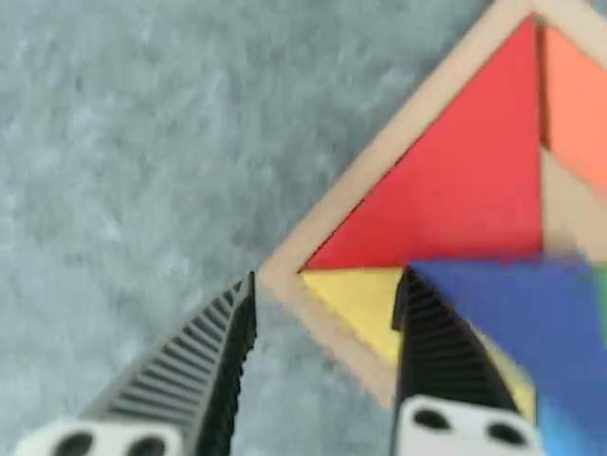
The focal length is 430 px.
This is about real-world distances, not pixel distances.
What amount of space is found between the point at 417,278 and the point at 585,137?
2.41 inches

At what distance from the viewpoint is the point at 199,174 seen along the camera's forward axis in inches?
5.81

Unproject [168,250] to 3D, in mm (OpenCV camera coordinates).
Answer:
(-47, 8, 152)

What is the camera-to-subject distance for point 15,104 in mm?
158

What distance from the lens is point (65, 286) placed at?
160 mm

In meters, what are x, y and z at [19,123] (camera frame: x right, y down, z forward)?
(-0.104, -0.039, 0.158)

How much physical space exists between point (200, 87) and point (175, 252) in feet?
0.187

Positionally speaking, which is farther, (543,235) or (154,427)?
(543,235)

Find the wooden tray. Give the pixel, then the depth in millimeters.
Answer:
(396, 142), 130 millimeters

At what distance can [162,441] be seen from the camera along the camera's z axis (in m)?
0.071

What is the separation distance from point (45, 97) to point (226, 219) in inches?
3.16

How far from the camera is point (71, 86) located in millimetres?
153

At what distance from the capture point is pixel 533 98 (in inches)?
4.78

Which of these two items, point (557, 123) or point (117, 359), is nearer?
point (557, 123)

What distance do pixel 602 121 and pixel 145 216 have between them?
145 mm

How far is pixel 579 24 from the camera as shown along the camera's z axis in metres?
0.119

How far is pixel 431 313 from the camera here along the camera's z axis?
0.105m

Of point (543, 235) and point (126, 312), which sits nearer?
point (543, 235)
